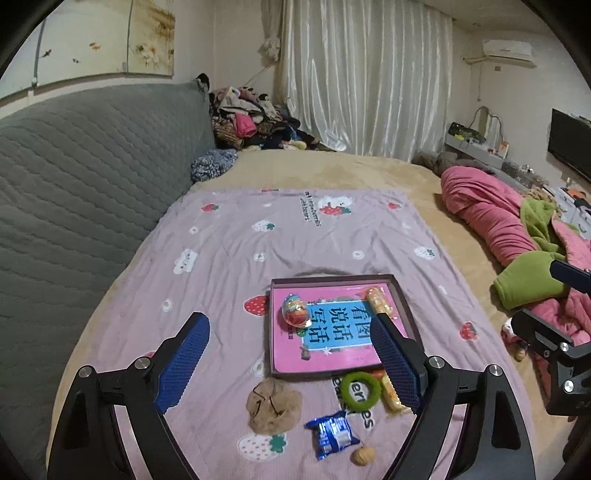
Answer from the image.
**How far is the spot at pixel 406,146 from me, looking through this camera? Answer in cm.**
241.8 centimeters.

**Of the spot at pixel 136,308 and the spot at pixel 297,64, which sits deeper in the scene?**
The spot at pixel 297,64.

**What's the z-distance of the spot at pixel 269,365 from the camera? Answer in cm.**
38.6 centimeters.

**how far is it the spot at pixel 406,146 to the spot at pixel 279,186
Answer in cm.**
233.2 centimeters.

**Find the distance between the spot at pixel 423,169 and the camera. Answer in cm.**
141.2 centimeters.

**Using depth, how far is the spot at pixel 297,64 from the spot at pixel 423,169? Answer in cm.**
168.8 centimeters.

